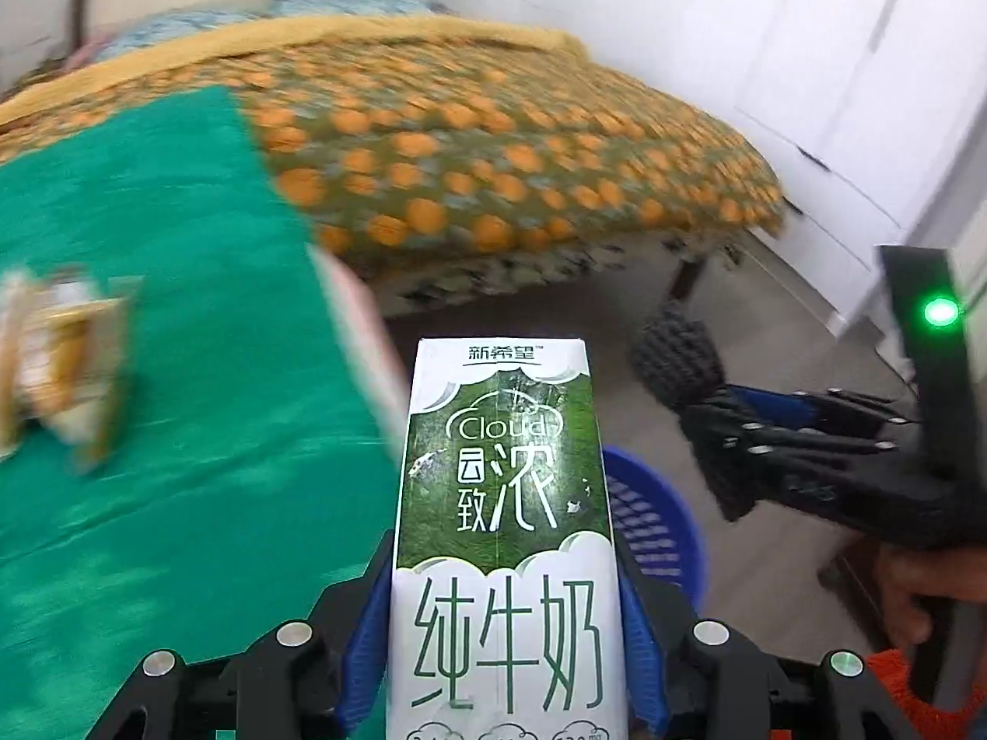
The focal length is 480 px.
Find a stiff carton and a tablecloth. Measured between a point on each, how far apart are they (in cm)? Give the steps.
Stiff carton: pixel (507, 570), depth ~ 9.7 cm
Tablecloth: pixel (124, 459), depth ~ 15.9 cm
Offset across the image ~ 16.9 cm
Depth offset = 15.9 - 9.7 = 6.2 cm
Distance = sqrt(offset across the image**2 + depth offset**2) = sqrt(16.9**2 + 6.2**2) = 18.0 cm
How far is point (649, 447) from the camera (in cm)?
88.1
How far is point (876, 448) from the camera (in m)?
0.142
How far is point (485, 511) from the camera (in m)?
0.104
